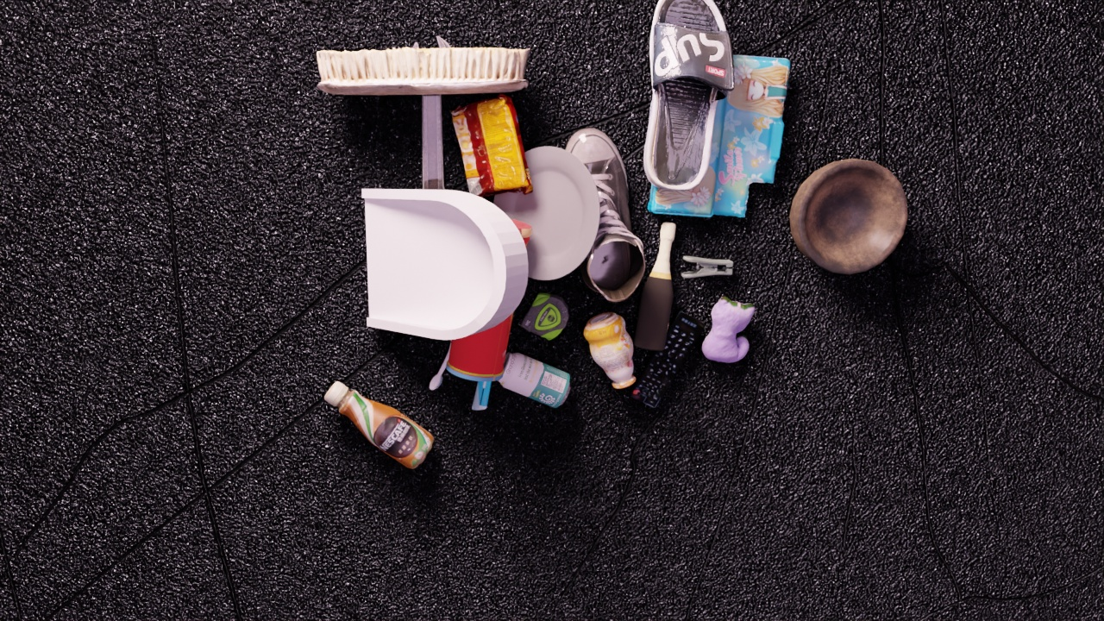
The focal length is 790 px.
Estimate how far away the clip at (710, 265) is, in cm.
116.0
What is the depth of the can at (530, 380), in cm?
115.5
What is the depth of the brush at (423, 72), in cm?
101.3
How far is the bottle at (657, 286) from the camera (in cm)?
114.8
